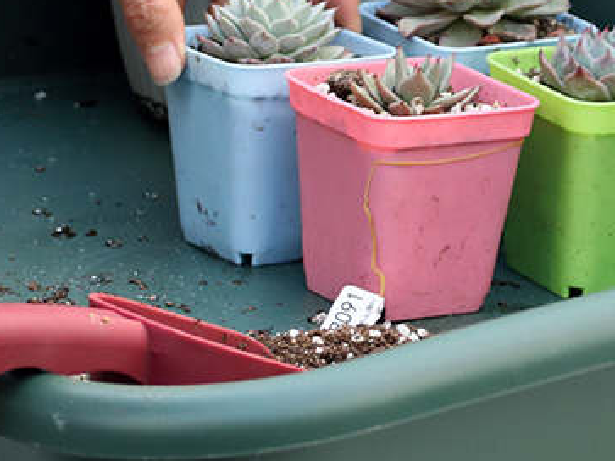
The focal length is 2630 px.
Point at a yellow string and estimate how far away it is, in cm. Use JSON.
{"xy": [412, 165], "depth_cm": 84.0}
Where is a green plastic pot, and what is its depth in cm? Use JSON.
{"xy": [610, 180], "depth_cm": 85.4}
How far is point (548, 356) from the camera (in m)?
0.70
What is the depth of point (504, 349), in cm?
69.8
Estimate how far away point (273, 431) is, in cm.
68.2
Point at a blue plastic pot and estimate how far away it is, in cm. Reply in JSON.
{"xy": [241, 155], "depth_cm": 88.9}
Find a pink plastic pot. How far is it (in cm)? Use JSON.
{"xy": [405, 194], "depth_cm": 84.3}
